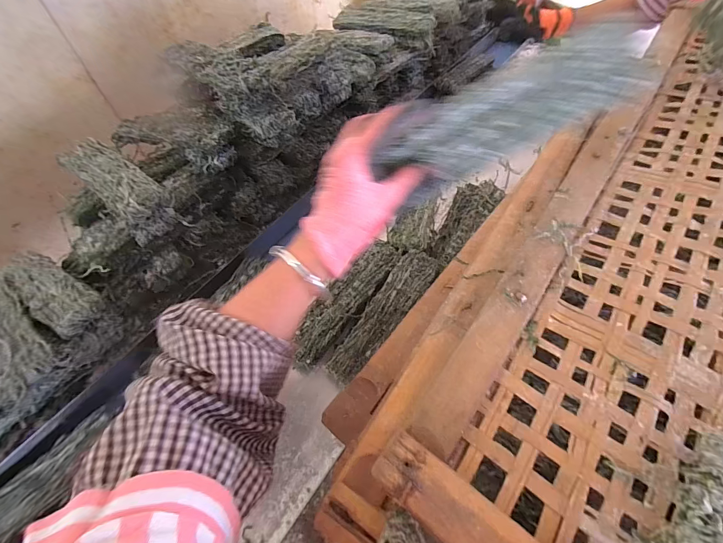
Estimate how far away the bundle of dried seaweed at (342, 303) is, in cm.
50.7
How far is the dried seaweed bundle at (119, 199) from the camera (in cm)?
45.6
